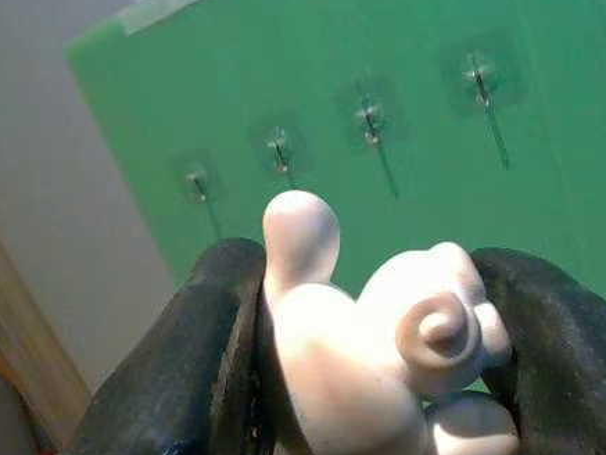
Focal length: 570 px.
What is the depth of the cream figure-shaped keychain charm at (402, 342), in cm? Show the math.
Real size ~ 3.2 cm
Edges: (268, 348), (509, 339)
Size in pixels = sqrt((509 - 268)**2 + (348 - 339)**2) = 241 px
Distance = focal length * real size / size in pixels = 570 * 3.2 / 241 = 7.6 cm
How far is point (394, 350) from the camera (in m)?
0.071
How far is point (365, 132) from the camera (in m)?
0.434
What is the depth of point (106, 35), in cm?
51.0
